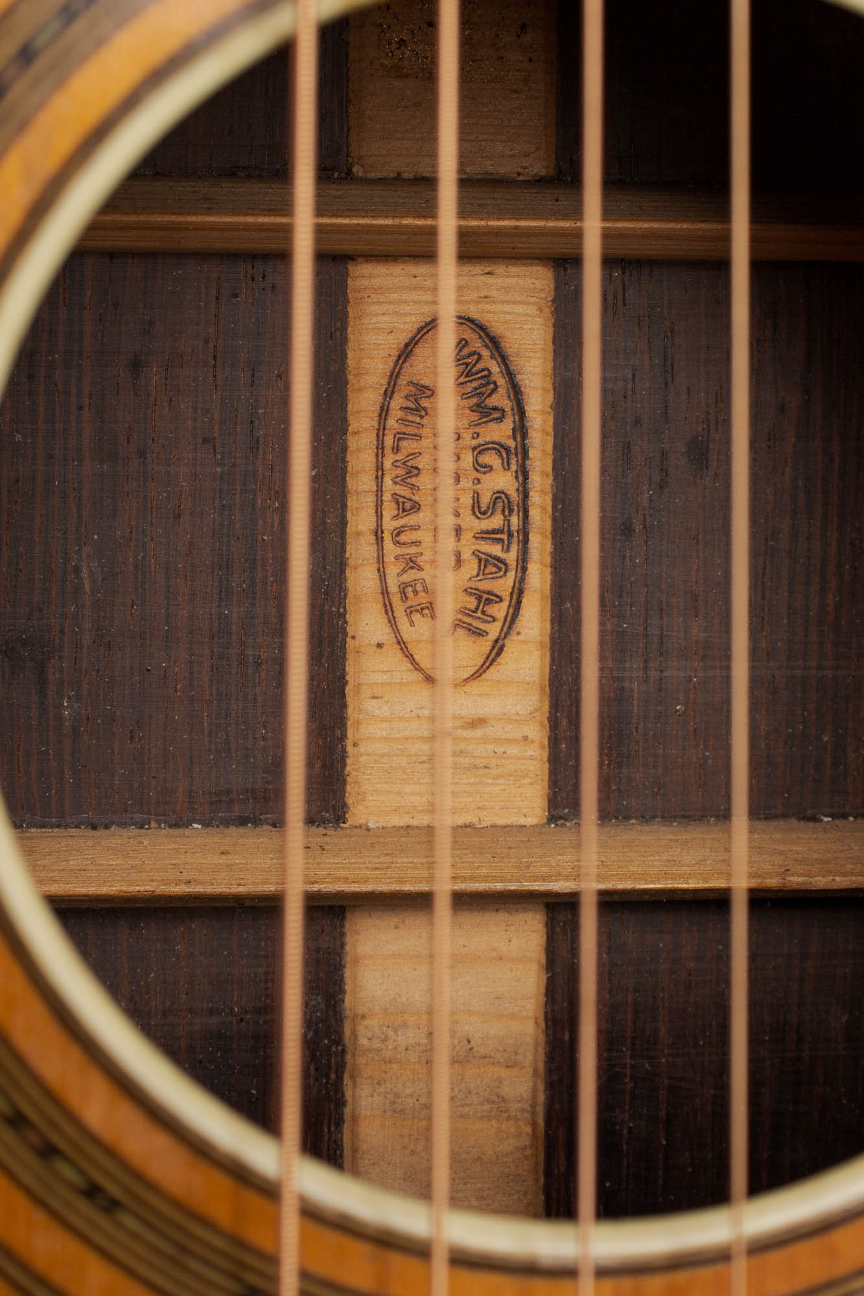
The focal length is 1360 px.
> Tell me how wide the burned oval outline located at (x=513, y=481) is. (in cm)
Somewhere near 1.4 cm.
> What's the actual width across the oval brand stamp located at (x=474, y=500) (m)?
0.014 m wide.
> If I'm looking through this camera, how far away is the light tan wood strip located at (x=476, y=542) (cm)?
That's 13.0 cm.
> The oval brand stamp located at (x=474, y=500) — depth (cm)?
That's 13.0 cm.
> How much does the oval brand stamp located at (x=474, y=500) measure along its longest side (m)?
My estimate is 0.035 m.
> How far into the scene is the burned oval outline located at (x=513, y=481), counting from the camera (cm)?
The camera is 13.0 cm from the burned oval outline located at (x=513, y=481).
